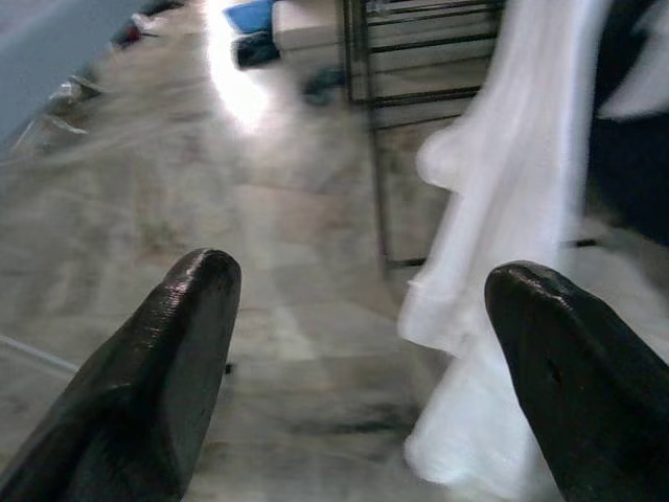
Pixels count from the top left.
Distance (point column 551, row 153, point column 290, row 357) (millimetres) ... 694
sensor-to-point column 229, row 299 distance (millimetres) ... 95
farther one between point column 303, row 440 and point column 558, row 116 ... point column 303, row 440
